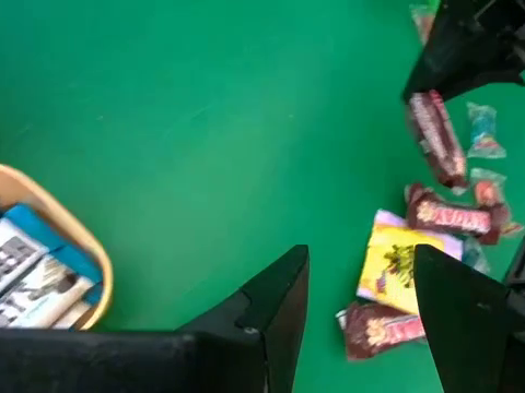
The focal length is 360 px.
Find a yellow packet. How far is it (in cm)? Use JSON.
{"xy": [386, 282], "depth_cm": 26.9}
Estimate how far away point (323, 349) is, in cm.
25.7
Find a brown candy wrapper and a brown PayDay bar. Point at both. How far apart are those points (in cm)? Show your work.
Brown candy wrapper: pixel (430, 123), depth ≈ 25.9 cm
Brown PayDay bar: pixel (438, 216), depth ≈ 30.1 cm
Offset across the image ≈ 7.3 cm
Depth offset = 30.1 − 25.9 = 4.2 cm
Total distance = √(offset across the image² + depth offset²) = √(7.3² + 4.2²) = 8.4 cm
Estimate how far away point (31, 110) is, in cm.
24.2
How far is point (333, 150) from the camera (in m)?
0.312
